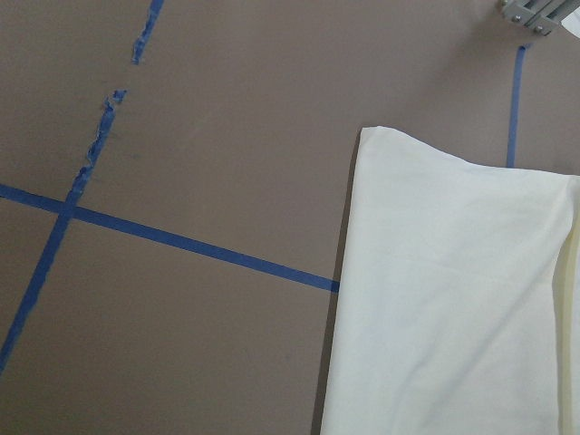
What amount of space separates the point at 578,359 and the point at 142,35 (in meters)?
0.518

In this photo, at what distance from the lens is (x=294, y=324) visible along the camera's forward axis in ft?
1.160

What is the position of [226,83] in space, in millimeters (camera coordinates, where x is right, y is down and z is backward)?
(-60, -127, -393)

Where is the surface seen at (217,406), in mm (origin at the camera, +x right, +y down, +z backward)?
(-55, 143, -323)

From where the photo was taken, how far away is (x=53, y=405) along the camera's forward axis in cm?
29.6

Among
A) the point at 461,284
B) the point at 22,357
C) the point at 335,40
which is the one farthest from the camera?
the point at 335,40

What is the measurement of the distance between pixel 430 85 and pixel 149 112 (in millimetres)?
293

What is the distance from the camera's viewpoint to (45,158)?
33.6 centimetres

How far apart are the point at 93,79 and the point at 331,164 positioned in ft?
0.728

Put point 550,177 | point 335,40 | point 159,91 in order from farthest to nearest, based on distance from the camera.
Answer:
point 550,177 → point 335,40 → point 159,91

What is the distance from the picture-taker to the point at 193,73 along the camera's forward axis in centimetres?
38.6

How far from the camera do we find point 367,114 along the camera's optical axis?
0.425 meters

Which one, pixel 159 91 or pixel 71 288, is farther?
pixel 159 91

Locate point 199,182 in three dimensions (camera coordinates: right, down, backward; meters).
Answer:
(-0.078, -0.032, -0.363)

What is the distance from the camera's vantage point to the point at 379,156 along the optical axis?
1.355ft

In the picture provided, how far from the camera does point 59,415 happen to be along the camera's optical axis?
0.295m

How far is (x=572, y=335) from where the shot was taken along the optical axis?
16.49 inches

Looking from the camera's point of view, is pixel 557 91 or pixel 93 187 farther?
pixel 557 91

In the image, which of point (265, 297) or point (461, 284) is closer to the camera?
point (265, 297)

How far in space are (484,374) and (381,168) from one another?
0.213m

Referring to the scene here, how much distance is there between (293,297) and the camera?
1.178ft

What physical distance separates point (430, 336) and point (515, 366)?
0.091 meters

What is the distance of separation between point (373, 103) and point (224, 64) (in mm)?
154
